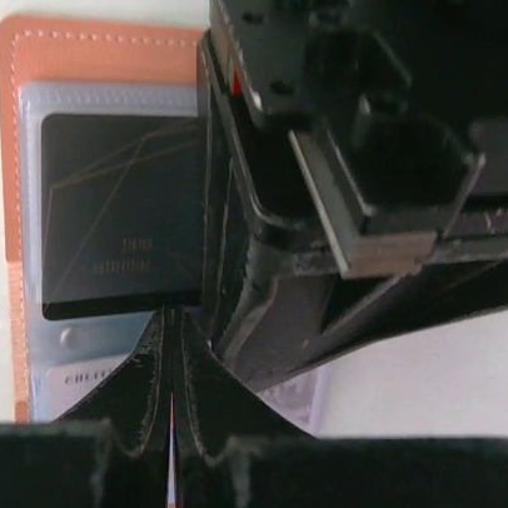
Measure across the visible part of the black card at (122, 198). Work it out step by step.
Actual size ~ 5.0 cm
Edges: (122, 116), (122, 312)
Apparent size = 312 - 116 = 196 px
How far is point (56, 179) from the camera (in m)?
0.121
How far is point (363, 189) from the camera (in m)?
0.055
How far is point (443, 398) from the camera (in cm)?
22.6
